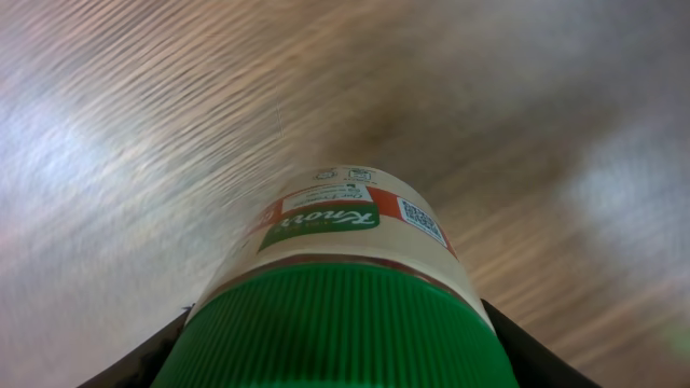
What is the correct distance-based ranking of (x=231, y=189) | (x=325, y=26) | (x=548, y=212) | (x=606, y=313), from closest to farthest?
1. (x=325, y=26)
2. (x=231, y=189)
3. (x=548, y=212)
4. (x=606, y=313)

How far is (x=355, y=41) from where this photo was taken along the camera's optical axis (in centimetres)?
15.8

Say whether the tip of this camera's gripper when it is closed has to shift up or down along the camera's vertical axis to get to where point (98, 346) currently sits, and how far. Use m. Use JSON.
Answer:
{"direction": "down", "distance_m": 0.054}

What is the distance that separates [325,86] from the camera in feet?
0.535

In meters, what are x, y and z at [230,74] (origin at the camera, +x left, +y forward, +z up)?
(0.052, 0.158, 0.054)

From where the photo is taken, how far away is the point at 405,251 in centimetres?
7.1

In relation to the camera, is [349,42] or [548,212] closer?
[349,42]

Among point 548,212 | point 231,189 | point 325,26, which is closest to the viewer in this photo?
point 325,26

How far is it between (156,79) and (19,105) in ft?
0.202

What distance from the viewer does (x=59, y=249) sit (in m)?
0.178

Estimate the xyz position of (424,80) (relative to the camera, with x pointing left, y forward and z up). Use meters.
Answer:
(-0.037, 0.166, 0.054)

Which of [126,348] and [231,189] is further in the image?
[126,348]

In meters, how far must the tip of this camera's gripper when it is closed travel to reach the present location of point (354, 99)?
0.106

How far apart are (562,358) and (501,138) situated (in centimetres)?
16.3

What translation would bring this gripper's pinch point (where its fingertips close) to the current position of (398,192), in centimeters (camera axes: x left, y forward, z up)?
(-1.6, 0.3, 3.4)

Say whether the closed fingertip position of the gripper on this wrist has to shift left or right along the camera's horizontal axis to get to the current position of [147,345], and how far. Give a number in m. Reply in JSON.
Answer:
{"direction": "left", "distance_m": 0.038}

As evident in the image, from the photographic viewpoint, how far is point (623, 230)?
0.669ft

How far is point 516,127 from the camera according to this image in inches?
7.00

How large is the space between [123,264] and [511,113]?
0.216 meters

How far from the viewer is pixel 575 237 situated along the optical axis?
203mm

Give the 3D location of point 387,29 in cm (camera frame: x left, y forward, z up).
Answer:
(-1.9, 15.7, 7.4)

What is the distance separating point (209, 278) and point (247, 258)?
131 millimetres

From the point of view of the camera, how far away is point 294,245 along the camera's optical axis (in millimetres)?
71

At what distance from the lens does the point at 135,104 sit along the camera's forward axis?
158mm

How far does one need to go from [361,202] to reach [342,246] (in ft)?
0.065

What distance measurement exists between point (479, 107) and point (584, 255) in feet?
0.383

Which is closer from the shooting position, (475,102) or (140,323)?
(475,102)
